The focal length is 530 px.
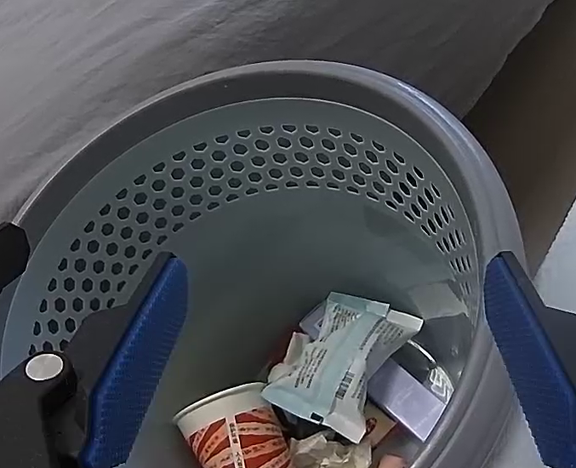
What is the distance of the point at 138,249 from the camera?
33.7 centimetres

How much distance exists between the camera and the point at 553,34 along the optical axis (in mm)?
911

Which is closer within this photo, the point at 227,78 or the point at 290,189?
the point at 227,78

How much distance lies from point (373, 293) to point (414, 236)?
10.7cm

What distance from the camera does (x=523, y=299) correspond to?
3.68 inches

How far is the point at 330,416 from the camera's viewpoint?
0.34 meters

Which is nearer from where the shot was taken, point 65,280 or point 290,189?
point 65,280

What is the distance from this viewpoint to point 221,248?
0.37 metres

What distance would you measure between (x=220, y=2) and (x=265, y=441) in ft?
1.00

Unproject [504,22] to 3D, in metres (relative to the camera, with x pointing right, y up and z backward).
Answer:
(0.252, 0.242, -0.538)

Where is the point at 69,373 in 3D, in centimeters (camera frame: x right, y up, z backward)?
(-3.5, -2.4, -7.8)

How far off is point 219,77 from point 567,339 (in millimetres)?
243

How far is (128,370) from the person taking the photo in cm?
8.7

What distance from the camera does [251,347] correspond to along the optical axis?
44.1cm

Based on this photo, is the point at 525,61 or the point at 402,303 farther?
the point at 525,61

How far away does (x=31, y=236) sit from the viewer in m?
0.28

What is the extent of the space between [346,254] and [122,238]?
0.507 feet

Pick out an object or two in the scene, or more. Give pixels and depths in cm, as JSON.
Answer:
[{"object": "paper cup", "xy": [244, 447], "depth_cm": 32.4}, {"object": "trash basket", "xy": [282, 85], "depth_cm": 27.3}]
